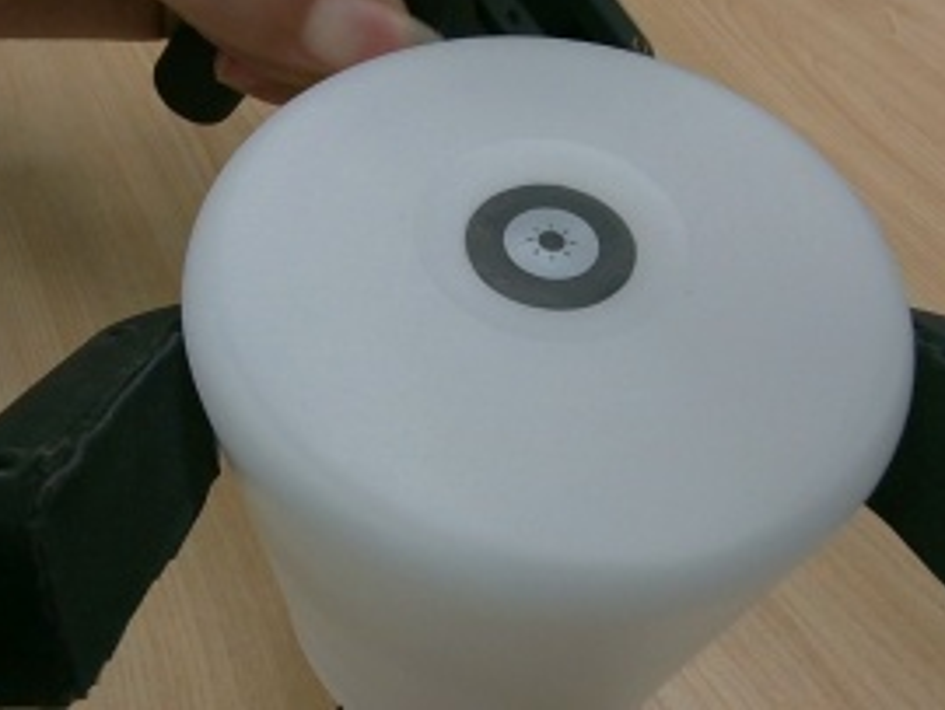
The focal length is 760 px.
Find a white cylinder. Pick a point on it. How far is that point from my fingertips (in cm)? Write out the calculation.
Where the fingertips would meet: pixel (527, 348), depth: about 11.2 cm
White cylinder: pixel (547, 327), depth: about 7.2 cm
Ahead = object depth - fingertip depth = 7.2 - 11.2 = -4.0 cm
Right of the fingertips: about -0.1 cm
Down from the fingertips: about -0.5 cm
Distance = sqrt(ahead^2 + right^2 + down^2) = sqrt((-4.0)^2 + (-0.1)^2 + (-0.5)^2) = 4.0 cm
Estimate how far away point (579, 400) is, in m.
0.07
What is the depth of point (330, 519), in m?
0.06
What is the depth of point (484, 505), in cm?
6.1
